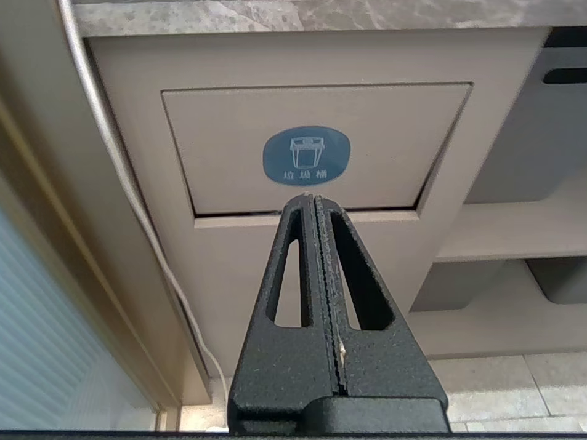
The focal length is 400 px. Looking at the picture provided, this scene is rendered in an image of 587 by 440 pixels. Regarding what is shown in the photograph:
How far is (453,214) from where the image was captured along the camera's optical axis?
0.557m

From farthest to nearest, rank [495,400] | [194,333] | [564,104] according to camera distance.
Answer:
[495,400] > [194,333] > [564,104]

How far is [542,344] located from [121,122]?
1.057 metres

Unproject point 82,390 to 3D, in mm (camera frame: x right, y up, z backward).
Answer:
(-257, -207, -476)

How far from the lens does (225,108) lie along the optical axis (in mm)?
398

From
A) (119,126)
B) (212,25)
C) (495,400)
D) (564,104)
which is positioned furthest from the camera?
(495,400)

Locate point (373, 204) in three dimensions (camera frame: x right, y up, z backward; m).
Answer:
(0.106, 0.022, -0.548)

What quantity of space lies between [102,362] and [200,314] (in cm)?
19.4

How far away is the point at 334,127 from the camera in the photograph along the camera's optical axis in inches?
17.05

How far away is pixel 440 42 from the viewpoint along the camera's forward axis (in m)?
0.364

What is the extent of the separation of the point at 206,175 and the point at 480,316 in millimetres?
856

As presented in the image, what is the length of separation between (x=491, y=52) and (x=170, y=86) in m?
0.296

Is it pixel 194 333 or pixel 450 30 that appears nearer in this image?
pixel 450 30

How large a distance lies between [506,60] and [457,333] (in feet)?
2.559

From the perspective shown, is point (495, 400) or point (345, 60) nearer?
point (345, 60)

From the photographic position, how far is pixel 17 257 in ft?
1.170

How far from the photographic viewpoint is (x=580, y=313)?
1.050m

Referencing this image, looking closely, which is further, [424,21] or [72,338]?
[72,338]

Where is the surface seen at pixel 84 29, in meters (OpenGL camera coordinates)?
(-0.154, 0.141, -0.292)

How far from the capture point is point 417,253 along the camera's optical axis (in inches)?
24.46

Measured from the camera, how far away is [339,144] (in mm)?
455

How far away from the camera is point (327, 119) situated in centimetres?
42.3

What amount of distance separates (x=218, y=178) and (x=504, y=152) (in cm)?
44.2
